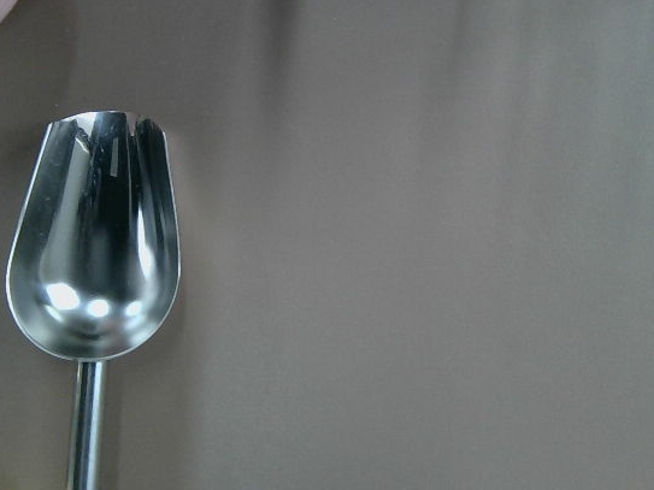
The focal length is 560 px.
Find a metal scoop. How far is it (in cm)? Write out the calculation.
Position in the image: (92, 278)
Endpoints: (7, 278), (164, 317)
Apparent size = sqrt((164 - 7)^2 + (317 - 278)^2) = 162 px
Real size ≈ 9.0 cm
Depth = focal length * real size / apparent size = 560 * 9.0 / 162 = 31.1 cm
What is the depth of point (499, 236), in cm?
35.6
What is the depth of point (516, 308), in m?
0.359
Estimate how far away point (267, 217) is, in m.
0.350
